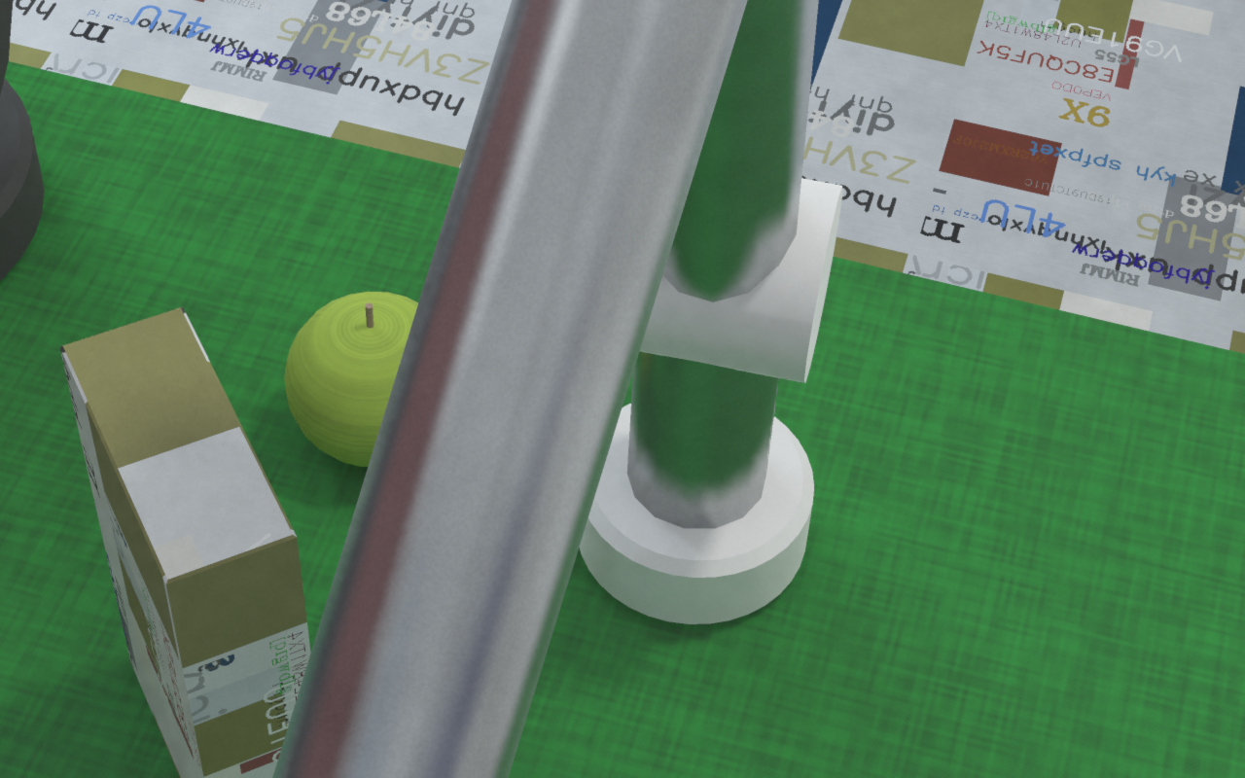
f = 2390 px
The camera's distance to pixel (x=1117, y=230) comes out to 70.9 inches.
The camera's distance to pixel (x=604, y=425) comes out to 18.9 inches.
The camera's distance to the box at pixel (x=192, y=547) comes out to 24.4 inches.
The camera's distance to pixel (x=769, y=32) comes out to 22.7 inches.
The camera's distance to pixel (x=309, y=626) comes out to 31.4 inches.
